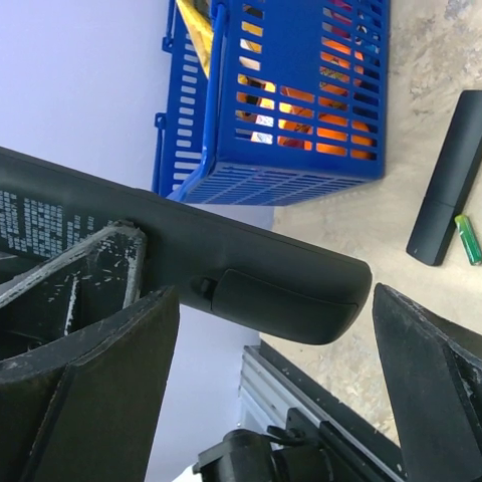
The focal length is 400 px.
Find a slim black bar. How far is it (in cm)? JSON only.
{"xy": [453, 176], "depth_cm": 33.2}
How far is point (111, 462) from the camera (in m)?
0.091
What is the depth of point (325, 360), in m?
0.499
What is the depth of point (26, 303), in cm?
16.1
